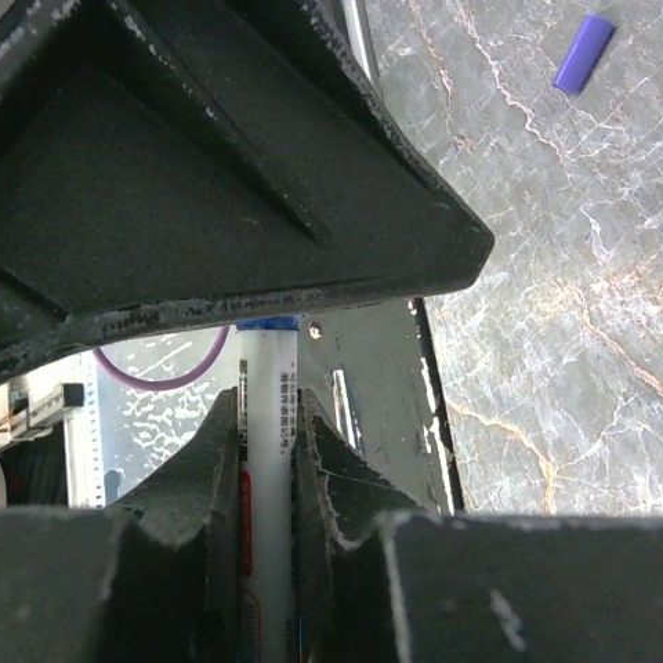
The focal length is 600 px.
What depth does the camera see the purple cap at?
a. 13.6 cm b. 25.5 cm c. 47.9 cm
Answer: b. 25.5 cm
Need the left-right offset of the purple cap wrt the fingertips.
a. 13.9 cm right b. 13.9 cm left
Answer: a. 13.9 cm right
